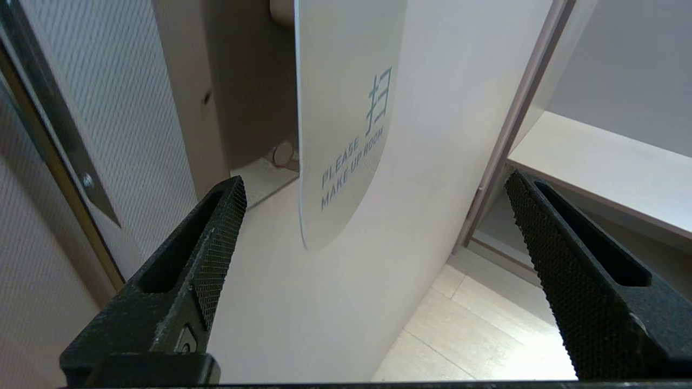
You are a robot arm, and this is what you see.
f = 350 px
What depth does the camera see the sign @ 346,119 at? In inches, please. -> 5.3 inches.
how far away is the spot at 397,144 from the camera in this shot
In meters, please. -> 0.360 meters.
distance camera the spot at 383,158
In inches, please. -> 13.6 inches.
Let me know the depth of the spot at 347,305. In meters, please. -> 0.461 meters.
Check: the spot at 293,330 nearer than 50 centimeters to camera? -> Yep.
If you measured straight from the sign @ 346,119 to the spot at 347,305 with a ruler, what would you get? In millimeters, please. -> 368 millimeters.
